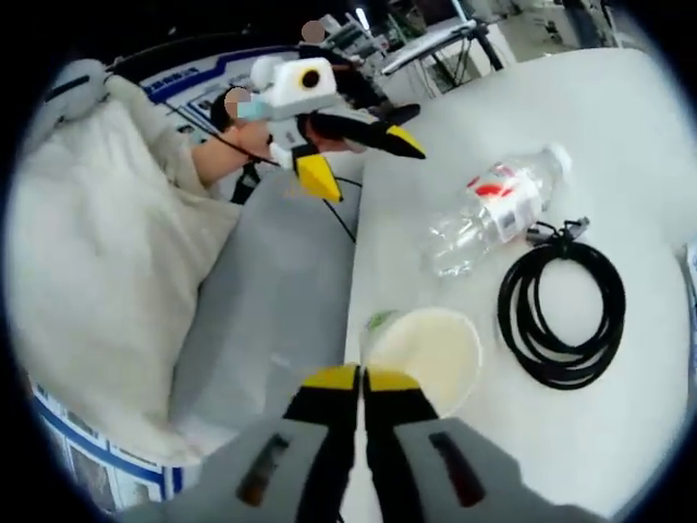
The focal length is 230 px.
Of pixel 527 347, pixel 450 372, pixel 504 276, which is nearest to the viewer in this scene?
pixel 450 372

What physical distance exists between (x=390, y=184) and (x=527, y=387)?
330 millimetres

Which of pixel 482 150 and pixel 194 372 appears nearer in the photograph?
pixel 194 372

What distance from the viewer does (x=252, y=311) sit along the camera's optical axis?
25.5cm

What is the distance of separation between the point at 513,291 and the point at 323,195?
165 mm

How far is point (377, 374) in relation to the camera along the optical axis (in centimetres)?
9.5

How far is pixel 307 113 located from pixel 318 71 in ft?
0.175

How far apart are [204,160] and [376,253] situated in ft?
0.949

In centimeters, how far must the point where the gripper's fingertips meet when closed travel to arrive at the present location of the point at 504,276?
12.4

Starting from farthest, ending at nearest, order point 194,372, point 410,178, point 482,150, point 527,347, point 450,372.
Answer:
point 410,178 > point 482,150 > point 194,372 > point 527,347 > point 450,372

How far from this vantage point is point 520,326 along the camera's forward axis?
5.13 inches

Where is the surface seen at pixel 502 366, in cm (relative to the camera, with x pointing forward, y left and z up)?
(12.9, -10.3, -7.4)

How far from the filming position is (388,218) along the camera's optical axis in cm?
30.8

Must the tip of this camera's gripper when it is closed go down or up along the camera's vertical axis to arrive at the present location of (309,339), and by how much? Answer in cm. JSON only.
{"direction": "down", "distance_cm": 3.9}

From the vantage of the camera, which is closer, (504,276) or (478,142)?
(504,276)

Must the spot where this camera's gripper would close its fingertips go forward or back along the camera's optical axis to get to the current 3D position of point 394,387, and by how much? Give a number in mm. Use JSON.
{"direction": "back", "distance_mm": 43}

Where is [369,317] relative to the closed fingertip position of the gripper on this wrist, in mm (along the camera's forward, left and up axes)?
(111, 0, -1)

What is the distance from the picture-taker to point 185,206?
21.0 cm

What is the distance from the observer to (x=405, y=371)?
9.8cm

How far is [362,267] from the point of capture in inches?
11.43

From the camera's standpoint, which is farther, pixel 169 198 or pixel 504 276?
pixel 169 198

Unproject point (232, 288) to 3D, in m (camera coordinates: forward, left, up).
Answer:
(0.253, 0.158, -0.030)

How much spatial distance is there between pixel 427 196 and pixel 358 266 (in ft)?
0.419

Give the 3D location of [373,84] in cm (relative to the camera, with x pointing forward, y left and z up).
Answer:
(150.6, -11.7, 153.8)

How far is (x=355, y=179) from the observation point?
0.458 meters

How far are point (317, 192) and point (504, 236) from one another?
154mm

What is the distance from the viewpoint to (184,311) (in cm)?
19.4
